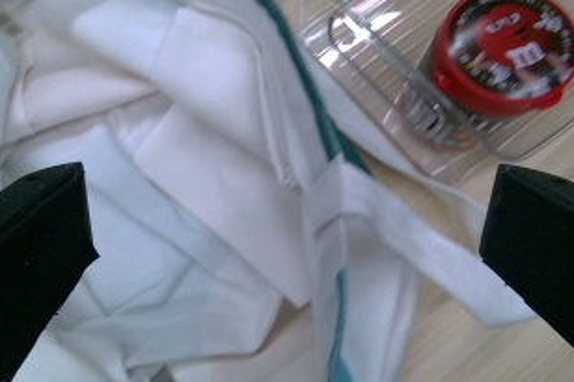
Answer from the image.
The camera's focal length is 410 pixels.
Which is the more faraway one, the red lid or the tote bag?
the tote bag
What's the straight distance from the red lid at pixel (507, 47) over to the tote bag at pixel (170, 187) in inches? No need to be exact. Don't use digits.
eight inches
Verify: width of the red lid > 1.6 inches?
yes
